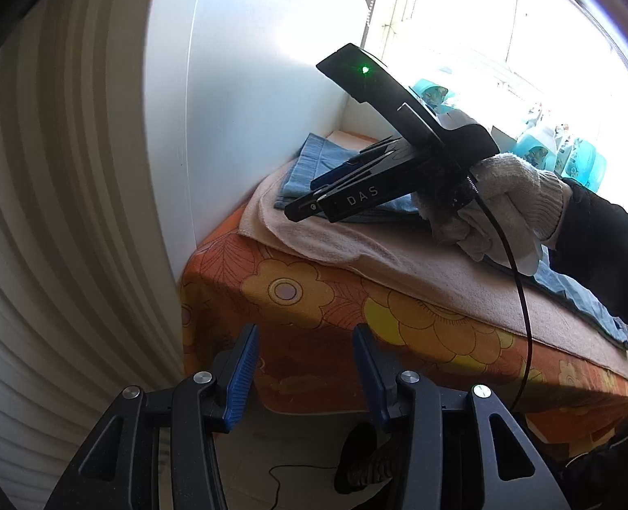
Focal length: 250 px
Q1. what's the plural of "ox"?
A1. oxen

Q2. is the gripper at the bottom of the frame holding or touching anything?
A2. No, there's nothing between its jaws.

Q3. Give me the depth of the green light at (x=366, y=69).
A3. 0.134 meters

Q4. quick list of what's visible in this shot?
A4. black handheld device, gloved hand, folded blue cloth, pink cloth, orange floral cover, teal bottles, gripper jaws, a shoe

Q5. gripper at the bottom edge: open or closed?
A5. It's open, with a clear gap between the two fingers.

